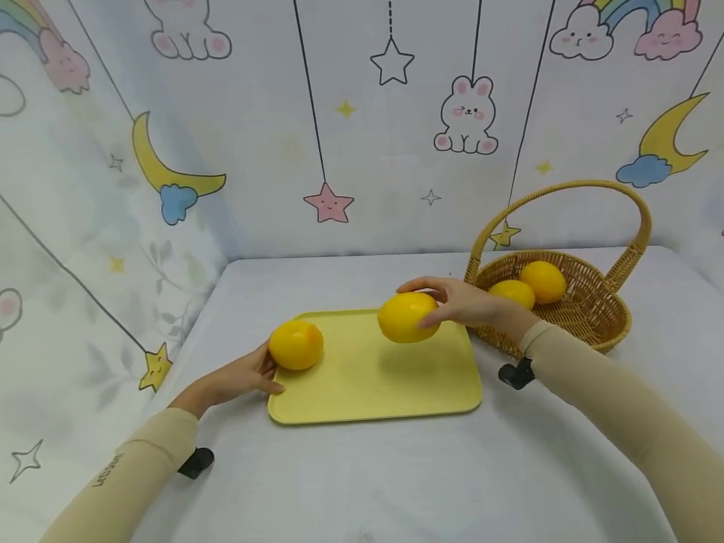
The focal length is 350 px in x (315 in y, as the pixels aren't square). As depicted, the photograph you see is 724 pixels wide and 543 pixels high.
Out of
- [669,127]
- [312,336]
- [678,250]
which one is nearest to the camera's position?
[312,336]

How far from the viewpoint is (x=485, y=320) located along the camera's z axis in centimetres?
42.7

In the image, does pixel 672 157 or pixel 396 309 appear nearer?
pixel 396 309

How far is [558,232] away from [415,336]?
1.770ft

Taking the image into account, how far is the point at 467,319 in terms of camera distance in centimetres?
43.8

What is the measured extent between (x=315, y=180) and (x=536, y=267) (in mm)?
457

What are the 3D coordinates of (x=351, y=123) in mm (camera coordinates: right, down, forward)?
(-16, -284, 618)

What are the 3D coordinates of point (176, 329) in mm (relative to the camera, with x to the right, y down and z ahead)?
(-310, 109, 648)

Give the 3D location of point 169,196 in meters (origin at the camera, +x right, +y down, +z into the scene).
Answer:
(-0.329, -0.144, 0.664)

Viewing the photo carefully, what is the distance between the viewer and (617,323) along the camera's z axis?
0.519m

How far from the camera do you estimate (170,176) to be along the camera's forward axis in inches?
26.24

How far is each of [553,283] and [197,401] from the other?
565 millimetres

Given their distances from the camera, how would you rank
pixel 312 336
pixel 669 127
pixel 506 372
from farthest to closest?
pixel 669 127 → pixel 312 336 → pixel 506 372

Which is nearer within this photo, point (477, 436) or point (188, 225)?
point (477, 436)

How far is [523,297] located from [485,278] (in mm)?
81

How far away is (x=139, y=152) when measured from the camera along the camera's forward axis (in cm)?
60.1

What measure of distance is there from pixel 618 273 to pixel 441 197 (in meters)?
0.362

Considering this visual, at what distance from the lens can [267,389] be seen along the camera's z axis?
531mm

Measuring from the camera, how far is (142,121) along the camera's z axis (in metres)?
0.606

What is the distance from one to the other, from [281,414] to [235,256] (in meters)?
0.424

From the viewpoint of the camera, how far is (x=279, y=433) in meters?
0.493

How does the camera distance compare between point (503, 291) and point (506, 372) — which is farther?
point (503, 291)

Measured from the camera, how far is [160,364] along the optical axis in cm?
58.5
